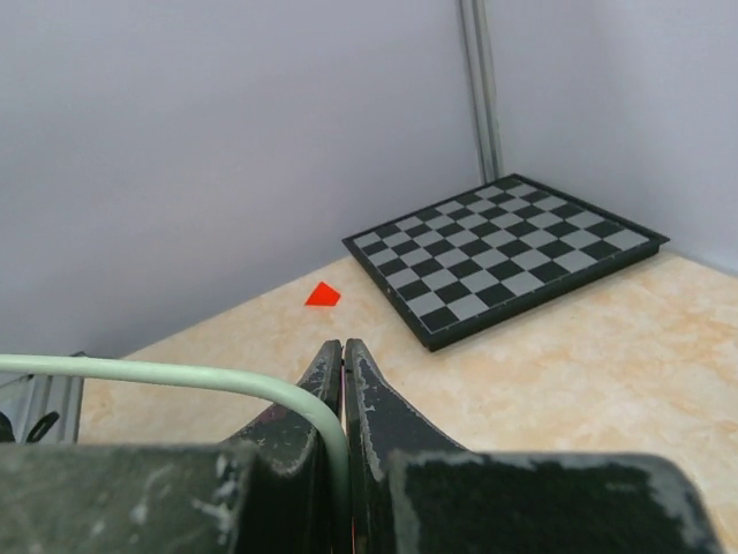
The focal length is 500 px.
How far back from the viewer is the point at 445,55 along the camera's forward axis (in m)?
0.781

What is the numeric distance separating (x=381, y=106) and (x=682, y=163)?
41.4cm

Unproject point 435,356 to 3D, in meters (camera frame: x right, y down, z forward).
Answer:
(0.071, 0.085, 0.539)

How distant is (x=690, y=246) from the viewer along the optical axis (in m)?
0.596

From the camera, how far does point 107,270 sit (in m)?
0.701

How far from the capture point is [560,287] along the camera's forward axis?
0.559 metres

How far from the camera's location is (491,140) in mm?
855

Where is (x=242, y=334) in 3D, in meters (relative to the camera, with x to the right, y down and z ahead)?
(-0.170, 0.077, 0.666)

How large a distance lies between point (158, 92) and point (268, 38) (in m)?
0.163

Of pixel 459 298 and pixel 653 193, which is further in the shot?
pixel 653 193

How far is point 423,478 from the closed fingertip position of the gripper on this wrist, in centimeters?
11.6

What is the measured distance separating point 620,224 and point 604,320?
0.168m

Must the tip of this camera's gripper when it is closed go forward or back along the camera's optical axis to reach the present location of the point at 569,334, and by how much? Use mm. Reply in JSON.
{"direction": "forward", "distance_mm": 368}

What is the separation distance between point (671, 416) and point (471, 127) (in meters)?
0.577

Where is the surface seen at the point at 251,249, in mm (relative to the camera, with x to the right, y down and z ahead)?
(-182, -42, 773)

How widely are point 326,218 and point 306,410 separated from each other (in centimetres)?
72.5

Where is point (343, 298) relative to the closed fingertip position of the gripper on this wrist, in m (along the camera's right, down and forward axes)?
(-0.029, 0.008, 0.530)

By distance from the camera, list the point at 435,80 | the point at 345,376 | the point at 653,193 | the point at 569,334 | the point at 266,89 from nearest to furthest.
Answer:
the point at 345,376, the point at 569,334, the point at 653,193, the point at 266,89, the point at 435,80

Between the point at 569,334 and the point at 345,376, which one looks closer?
the point at 345,376

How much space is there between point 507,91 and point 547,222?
242 mm

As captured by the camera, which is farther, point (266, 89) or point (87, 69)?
point (266, 89)

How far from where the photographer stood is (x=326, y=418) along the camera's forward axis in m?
0.088

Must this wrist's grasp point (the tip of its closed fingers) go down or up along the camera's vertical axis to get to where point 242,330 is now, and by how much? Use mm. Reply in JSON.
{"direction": "down", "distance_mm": 51}

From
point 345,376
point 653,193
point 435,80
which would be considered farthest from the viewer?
point 435,80

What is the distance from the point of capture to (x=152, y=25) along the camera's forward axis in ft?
2.010

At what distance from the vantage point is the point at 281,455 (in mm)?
69

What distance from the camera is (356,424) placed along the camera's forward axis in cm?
8.7
